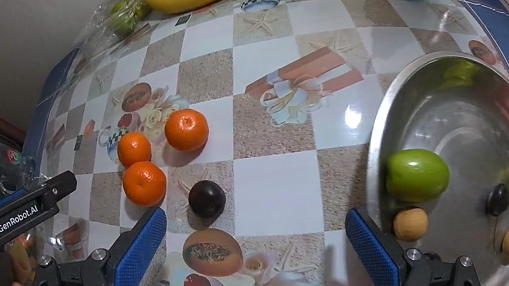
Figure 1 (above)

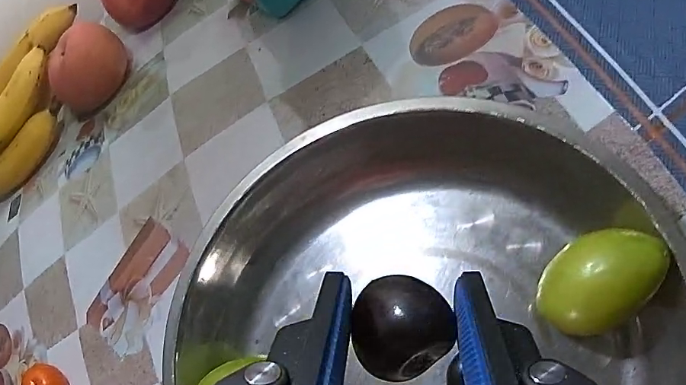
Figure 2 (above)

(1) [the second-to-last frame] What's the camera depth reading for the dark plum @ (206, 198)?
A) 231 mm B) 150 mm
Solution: B) 150 mm
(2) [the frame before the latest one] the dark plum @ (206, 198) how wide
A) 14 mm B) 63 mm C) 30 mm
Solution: C) 30 mm
